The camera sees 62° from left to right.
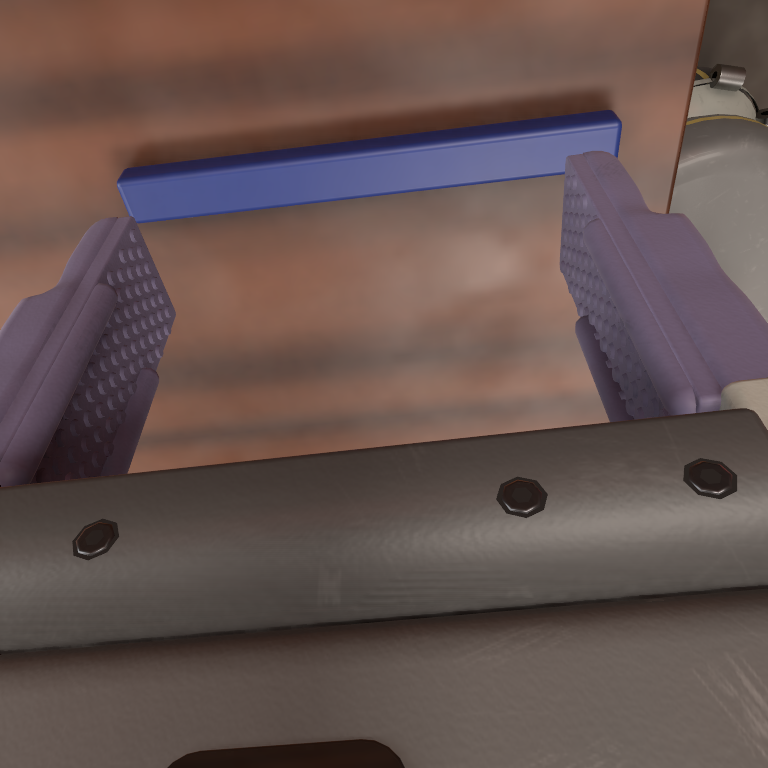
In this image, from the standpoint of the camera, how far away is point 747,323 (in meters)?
0.090

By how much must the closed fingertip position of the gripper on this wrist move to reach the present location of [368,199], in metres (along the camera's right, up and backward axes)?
(0.002, 0.022, -0.045)

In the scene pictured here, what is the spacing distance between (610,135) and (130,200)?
134 mm

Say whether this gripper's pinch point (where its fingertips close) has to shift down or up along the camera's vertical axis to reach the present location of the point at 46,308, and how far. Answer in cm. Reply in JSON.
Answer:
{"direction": "down", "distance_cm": 2.0}

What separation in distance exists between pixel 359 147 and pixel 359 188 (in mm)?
11

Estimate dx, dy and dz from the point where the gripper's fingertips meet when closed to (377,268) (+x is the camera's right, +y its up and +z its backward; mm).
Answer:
(5, 5, -62)

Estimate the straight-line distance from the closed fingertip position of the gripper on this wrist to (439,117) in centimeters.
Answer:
5.4

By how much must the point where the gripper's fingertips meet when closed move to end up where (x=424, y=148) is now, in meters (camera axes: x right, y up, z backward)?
(0.018, 0.030, -0.025)

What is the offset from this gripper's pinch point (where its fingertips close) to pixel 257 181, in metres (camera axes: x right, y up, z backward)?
(-0.028, 0.023, -0.030)

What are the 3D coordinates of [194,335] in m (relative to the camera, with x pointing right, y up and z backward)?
(-0.067, 0.017, -0.228)

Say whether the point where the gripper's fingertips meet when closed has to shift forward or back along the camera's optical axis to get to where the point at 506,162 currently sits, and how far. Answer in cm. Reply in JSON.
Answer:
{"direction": "forward", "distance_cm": 2.8}

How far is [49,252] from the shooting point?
0.670 ft

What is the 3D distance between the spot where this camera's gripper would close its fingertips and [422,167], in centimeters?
4.2

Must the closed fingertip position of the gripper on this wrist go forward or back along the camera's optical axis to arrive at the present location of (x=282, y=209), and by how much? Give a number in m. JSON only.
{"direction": "forward", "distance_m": 0.046}

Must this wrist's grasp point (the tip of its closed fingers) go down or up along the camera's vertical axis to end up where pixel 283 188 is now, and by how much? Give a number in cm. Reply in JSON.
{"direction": "up", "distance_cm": 2.2}

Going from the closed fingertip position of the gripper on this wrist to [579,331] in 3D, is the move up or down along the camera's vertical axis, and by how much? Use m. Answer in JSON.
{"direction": "down", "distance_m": 0.023}

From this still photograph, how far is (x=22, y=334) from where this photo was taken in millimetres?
113

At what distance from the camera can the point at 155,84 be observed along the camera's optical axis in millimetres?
171

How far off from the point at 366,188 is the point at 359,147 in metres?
0.011

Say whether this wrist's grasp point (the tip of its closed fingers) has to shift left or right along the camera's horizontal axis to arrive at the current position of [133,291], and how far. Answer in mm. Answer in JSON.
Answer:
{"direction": "left", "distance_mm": 47}
